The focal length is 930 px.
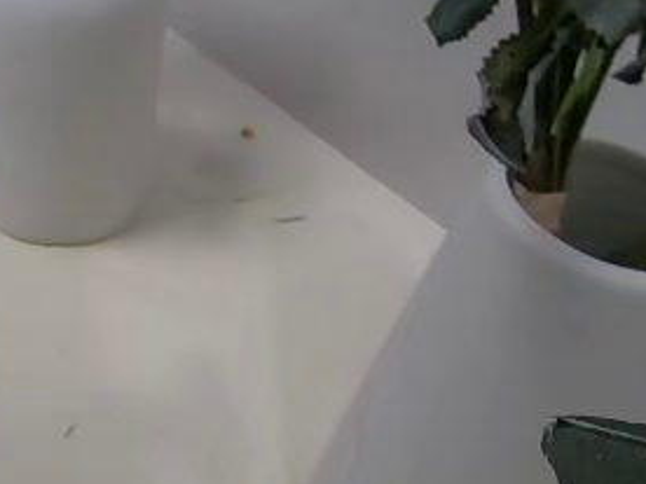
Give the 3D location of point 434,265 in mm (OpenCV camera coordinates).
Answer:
(28, 7, 251)

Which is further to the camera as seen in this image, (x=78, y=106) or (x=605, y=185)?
(x=78, y=106)

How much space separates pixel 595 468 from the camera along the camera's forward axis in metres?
0.098

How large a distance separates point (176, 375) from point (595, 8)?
0.717 ft

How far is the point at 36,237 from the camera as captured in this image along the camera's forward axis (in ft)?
1.246

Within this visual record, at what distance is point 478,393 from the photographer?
23.9 cm

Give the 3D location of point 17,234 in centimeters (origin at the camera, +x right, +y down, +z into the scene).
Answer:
(-12.9, -0.4, 38.0)

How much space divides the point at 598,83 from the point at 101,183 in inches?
8.73

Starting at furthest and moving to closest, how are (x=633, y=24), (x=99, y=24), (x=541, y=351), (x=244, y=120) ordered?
1. (x=244, y=120)
2. (x=99, y=24)
3. (x=541, y=351)
4. (x=633, y=24)

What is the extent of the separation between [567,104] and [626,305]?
47 mm

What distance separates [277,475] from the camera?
321mm

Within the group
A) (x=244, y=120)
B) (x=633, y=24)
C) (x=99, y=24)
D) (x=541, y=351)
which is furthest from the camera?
(x=244, y=120)

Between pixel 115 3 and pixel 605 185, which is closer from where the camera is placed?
pixel 605 185

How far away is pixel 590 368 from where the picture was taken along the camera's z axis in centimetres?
22.7

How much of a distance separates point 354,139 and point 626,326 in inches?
12.28

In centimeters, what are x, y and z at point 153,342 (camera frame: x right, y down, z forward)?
(-6.7, 3.9, 35.6)

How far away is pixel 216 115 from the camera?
0.494 m

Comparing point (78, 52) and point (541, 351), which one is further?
point (78, 52)

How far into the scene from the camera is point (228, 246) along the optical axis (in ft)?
1.362

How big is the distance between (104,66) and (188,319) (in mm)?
104

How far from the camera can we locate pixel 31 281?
0.364 metres

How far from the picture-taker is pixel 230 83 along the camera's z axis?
0.522 meters

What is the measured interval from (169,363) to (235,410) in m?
0.032
